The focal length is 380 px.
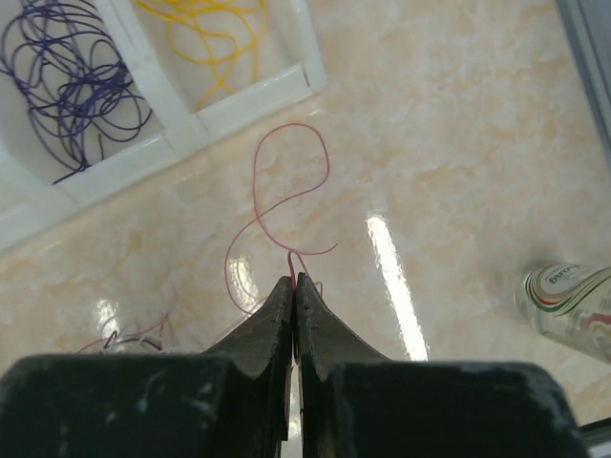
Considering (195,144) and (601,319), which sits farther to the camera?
(195,144)

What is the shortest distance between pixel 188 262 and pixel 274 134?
13.8 centimetres

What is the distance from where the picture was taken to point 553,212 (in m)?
0.334

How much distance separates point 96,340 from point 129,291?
0.173 ft

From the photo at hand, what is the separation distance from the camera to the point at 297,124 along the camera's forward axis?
0.334 m

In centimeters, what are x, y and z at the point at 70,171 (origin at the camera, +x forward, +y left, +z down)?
(31.7, 20.1, -5.2)

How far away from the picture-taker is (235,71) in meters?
0.332

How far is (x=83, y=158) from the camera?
296mm

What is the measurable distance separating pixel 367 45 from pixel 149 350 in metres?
0.336

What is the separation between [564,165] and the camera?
0.335 meters

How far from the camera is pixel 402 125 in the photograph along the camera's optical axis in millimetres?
334

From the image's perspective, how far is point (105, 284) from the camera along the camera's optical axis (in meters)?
0.332

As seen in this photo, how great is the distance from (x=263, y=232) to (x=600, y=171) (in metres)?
0.309

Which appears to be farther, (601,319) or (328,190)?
(328,190)

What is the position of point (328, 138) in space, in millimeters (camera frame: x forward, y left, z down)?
(334, -21, -83)

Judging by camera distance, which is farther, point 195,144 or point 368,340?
point 368,340

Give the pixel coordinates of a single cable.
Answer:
(291, 181)

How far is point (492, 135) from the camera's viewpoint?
1.098 ft
